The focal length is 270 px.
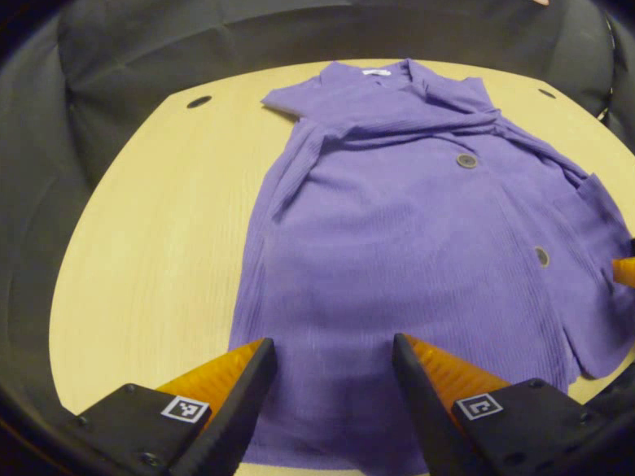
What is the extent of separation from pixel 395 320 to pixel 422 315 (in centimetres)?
1.9

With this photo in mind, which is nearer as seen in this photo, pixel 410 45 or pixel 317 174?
pixel 317 174

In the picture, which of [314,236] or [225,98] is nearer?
[314,236]

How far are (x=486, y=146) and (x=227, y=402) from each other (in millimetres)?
361

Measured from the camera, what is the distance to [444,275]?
0.17 metres

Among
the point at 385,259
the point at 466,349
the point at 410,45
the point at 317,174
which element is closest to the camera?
the point at 466,349

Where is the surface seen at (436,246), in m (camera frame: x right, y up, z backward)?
(0.094, -0.008, -0.191)

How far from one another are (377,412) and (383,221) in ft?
0.54

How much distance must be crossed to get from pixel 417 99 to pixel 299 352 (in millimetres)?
384

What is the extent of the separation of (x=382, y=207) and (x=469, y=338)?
5.42 inches

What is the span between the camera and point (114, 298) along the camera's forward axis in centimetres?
21.2

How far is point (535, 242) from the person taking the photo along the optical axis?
17.4cm

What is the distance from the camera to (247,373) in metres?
0.10

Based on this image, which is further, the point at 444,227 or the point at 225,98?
the point at 225,98

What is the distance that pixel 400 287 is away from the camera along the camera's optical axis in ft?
0.57

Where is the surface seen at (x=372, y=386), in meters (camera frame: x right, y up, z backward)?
(0.033, -0.106, -0.137)

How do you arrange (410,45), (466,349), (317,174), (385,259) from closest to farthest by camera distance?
(466,349) → (385,259) → (317,174) → (410,45)

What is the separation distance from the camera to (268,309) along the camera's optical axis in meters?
0.18

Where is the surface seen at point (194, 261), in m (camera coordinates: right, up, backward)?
(-0.116, -0.025, -0.224)

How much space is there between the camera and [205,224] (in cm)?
24.9

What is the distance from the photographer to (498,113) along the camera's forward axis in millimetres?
266

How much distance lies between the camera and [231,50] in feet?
1.60

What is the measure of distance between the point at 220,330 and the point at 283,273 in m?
0.07
